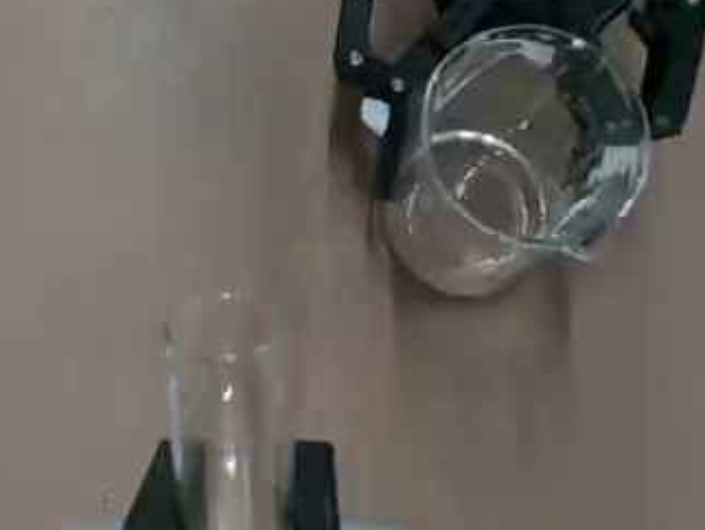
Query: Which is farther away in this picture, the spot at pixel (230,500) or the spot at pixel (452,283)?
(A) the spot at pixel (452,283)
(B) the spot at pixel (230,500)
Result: A
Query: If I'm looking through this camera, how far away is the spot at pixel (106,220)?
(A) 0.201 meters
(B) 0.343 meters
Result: B
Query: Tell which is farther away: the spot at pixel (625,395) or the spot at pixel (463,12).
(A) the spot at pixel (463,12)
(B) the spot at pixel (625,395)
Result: B
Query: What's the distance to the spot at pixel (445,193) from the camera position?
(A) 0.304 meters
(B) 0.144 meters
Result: A
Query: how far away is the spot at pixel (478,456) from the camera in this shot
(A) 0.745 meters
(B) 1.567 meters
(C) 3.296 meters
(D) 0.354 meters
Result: D
